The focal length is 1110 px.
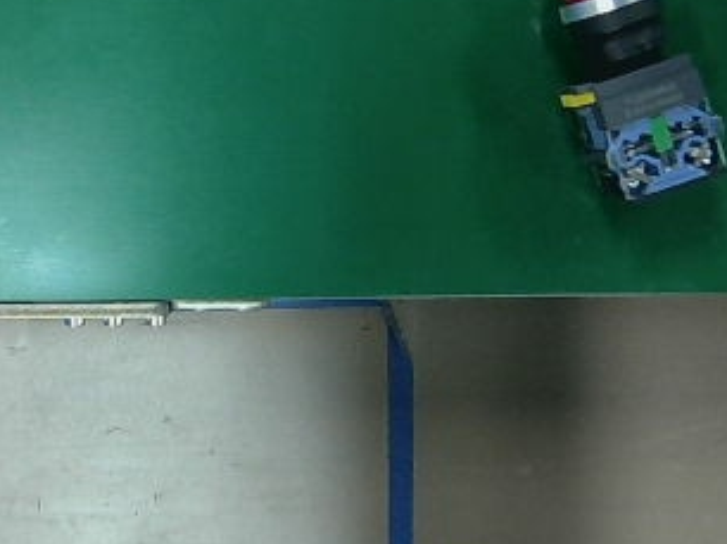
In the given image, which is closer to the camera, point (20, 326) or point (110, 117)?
point (110, 117)

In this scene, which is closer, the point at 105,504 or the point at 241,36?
the point at 241,36

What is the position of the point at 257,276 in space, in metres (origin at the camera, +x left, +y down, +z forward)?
(0.037, 0.002, 0.391)

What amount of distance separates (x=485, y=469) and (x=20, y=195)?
0.733 ft

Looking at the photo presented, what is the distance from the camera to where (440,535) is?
47.8 centimetres

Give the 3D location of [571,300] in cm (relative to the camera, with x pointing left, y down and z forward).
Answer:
(-8.5, 1.2, 46.7)

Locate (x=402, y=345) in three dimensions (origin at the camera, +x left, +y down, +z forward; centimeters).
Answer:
(-1.6, 3.1, 46.6)

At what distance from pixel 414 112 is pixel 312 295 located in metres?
0.074

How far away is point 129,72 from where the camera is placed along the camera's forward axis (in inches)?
14.96

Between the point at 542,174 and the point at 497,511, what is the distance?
0.160m

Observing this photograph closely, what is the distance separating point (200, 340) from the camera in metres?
0.461

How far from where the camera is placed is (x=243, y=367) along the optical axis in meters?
0.464

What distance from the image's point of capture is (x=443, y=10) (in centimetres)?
38.3

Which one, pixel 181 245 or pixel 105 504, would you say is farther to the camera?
pixel 105 504

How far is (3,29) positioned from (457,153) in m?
0.164

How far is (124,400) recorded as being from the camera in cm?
46.3

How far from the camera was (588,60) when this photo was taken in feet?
1.258

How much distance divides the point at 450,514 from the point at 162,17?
23.9 centimetres

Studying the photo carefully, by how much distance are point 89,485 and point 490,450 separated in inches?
6.70

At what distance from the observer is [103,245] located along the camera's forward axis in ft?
1.269

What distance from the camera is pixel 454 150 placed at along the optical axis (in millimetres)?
390
